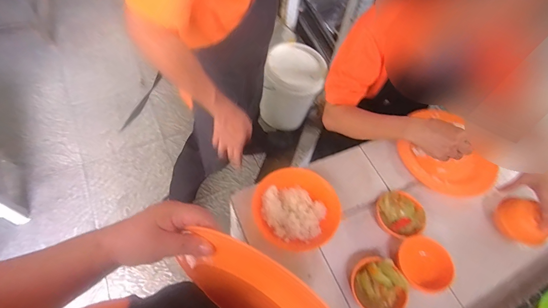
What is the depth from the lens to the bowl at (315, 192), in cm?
63.2
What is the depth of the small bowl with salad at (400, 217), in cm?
68.6
